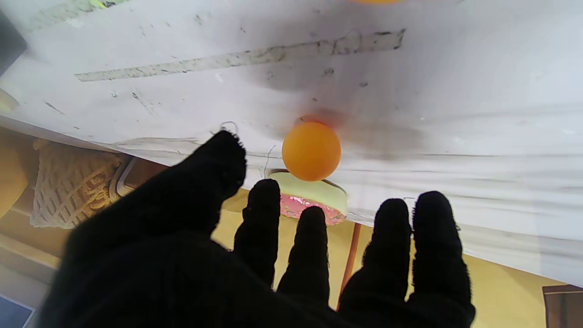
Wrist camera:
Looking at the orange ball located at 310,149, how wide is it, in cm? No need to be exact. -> It's about 4 centimeters across.
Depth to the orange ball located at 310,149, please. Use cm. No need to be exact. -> Its depth is about 16 centimeters.
